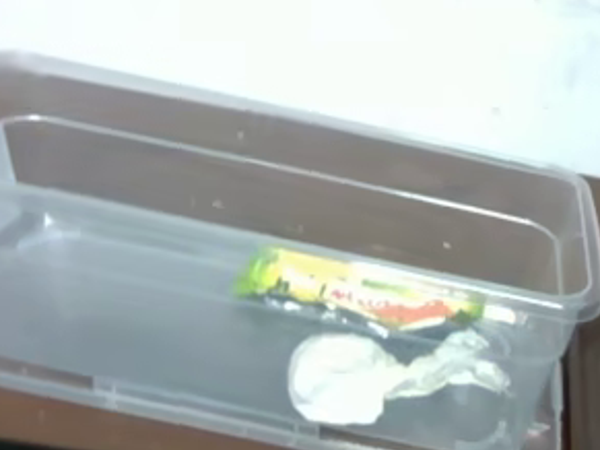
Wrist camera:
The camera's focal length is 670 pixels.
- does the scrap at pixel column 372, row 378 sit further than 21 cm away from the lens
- yes
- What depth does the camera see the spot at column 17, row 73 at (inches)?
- The spot at column 17, row 73 sits about 15.6 in away.
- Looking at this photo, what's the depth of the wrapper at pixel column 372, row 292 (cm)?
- 26.0 cm.
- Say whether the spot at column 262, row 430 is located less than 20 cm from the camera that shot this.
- no
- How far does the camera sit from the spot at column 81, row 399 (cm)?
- I'd estimate 32.0 cm.
